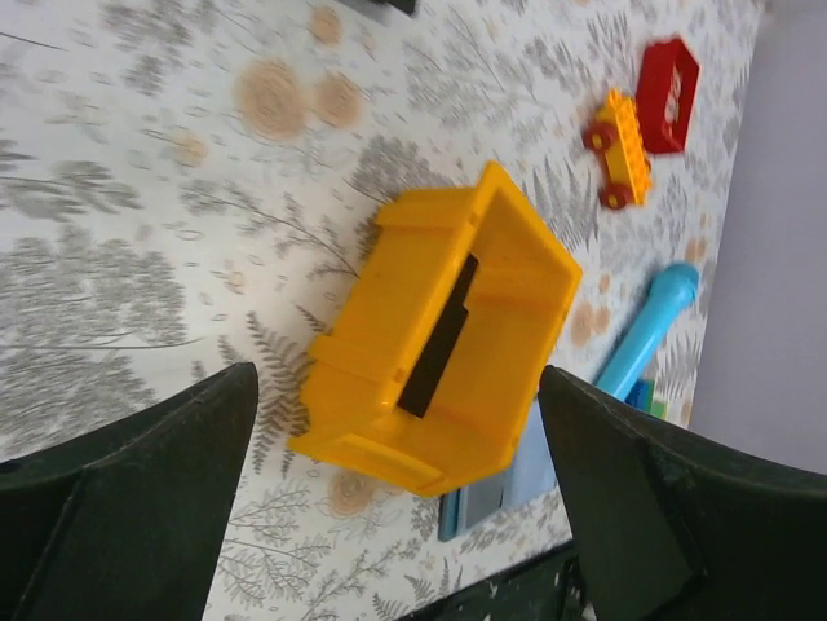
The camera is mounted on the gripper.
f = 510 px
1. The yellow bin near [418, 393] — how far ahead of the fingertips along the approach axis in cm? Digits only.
10.2
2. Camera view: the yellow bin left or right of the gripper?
right
